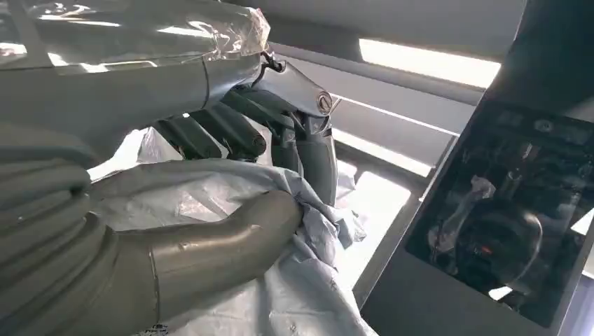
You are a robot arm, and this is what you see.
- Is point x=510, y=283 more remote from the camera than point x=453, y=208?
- no
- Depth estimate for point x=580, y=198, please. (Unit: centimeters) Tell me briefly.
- 29.9 cm or so.
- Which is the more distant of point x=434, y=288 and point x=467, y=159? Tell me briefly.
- The more distant is point x=467, y=159.
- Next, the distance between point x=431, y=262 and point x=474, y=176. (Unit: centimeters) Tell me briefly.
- Roughly 12.1 cm.
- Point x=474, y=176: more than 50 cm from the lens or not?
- no
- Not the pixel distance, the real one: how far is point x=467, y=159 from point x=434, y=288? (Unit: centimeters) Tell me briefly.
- The distance is about 16.8 cm.
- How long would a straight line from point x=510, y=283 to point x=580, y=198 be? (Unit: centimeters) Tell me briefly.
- Roughly 11.6 cm in a straight line.
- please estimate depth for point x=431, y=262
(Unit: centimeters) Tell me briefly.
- The camera is 32.1 cm from point x=431, y=262.
